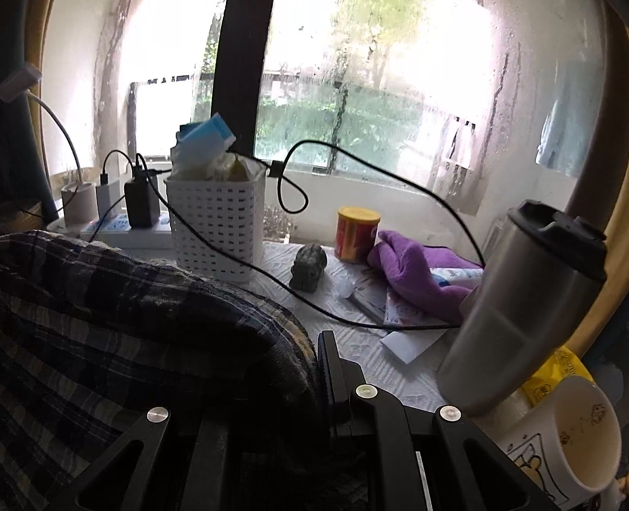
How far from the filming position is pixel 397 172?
0.40 meters

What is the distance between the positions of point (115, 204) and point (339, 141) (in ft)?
1.14

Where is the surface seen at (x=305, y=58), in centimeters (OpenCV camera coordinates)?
(-0.8, -27.0, 30.2)

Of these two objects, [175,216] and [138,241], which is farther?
[138,241]

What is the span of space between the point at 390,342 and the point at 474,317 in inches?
3.39

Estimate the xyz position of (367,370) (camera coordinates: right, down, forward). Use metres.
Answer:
(0.045, 0.095, 0.210)

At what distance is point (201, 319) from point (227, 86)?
0.35 meters

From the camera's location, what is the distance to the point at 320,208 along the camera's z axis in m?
0.41

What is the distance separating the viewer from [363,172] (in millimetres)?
394

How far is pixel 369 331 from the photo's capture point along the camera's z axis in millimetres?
249

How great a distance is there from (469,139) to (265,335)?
44.1 centimetres

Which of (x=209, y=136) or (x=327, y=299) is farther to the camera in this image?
(x=327, y=299)

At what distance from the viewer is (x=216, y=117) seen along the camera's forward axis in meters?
0.21

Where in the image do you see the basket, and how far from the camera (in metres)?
(216, 230), 0.260 metres

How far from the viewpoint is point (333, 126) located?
35.8 centimetres

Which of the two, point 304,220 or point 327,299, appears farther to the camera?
point 304,220

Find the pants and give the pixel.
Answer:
(106, 305)

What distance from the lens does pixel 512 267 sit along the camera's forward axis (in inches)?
5.01

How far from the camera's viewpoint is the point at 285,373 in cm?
7.5
